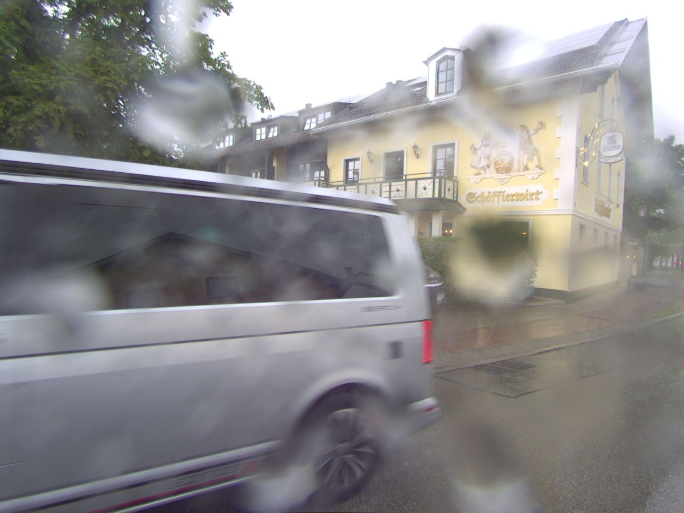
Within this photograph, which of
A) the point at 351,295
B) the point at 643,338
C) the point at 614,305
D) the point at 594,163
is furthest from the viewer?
the point at 594,163

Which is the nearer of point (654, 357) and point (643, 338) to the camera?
point (654, 357)

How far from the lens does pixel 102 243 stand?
2076 mm

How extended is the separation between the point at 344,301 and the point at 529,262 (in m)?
12.2

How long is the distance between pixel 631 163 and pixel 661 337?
72.5 feet

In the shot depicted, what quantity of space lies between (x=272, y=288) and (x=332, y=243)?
63cm

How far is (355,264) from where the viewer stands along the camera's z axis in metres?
2.67

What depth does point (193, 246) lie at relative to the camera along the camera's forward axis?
2.20 m

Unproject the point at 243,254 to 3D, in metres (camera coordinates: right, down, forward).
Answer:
(-0.54, -0.01, 2.29)

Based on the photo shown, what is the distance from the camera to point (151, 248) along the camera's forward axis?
7.09 feet

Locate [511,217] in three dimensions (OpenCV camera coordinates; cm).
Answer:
(590, -131, 1479)

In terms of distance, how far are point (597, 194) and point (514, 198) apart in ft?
17.2

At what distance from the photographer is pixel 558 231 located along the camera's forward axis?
45.6ft

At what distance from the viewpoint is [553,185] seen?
1395 cm

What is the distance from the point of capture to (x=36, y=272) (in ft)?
6.09

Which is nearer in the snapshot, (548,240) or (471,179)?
(548,240)

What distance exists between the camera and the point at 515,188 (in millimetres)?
14705

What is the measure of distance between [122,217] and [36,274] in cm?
47

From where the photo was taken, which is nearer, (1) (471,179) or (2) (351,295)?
(2) (351,295)

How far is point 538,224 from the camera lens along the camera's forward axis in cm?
1426

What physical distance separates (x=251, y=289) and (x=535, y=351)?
14.1 meters

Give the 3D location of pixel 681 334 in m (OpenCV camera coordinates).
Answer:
(7.04, 1.57, 8.87)

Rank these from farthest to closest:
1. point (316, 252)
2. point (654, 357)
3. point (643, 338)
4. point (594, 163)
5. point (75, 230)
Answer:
point (594, 163) → point (643, 338) → point (654, 357) → point (316, 252) → point (75, 230)
